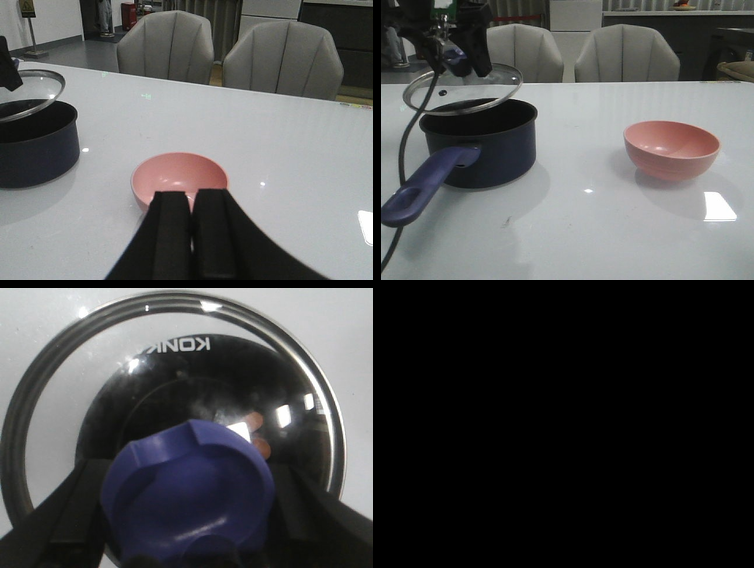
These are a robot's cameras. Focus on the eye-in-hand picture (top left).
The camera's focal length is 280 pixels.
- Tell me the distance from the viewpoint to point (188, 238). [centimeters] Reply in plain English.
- The estimated depth of point (188, 238) from the camera is 8.8cm.
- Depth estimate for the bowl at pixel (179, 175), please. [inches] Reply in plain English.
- The range from the camera to the bowl at pixel (179, 175) is 17.8in.
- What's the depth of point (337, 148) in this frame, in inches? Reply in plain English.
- Point (337, 148) appears at a camera distance of 23.4in.
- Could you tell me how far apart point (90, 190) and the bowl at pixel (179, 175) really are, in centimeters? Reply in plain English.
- Straight-line distance, point (90, 190) to the bowl at pixel (179, 175): 14.2cm.
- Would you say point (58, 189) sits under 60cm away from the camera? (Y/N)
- Y
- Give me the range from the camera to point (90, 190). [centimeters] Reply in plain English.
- Point (90, 190) is at a depth of 45.2cm.
